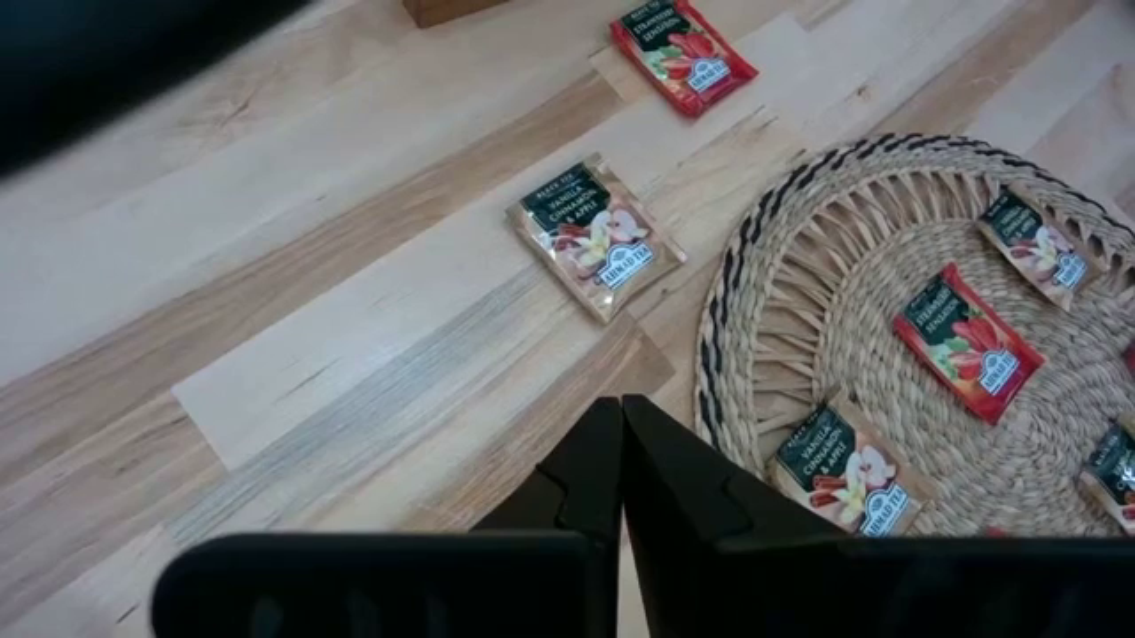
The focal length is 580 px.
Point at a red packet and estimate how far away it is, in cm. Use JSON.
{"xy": [951, 328], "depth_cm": 30.7}
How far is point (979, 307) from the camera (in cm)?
31.5
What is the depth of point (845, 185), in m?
0.33
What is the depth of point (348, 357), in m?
0.24
